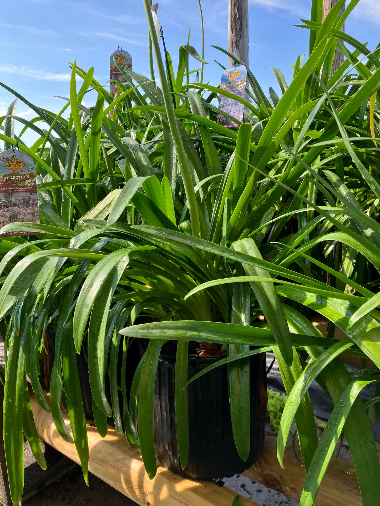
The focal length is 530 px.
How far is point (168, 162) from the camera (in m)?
1.171
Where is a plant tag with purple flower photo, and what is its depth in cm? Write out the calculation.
Pixel: (236, 89)
Endpoints: (227, 127), (236, 64)
Apparent span = sqrt((236 - 227)^2 + (127 - 64)^2) = 64 px
Physical span: about 15.6 cm
Distance from the camera = focal length * physical span / apparent span = 530 * 15.6 / 64 = 129.2 cm
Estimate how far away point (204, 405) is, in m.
1.047
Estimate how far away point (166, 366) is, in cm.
107.1
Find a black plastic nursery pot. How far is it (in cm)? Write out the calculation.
Pixel: (207, 418)
Endpoints: (206, 358), (208, 480)
Apparent span = sqrt((208 - 206)^2 + (480 - 358)^2) = 122 px
Physical span: about 25.0 cm
Distance from the camera = focal length * physical span / apparent span = 530 * 25.0 / 122 = 108.6 cm
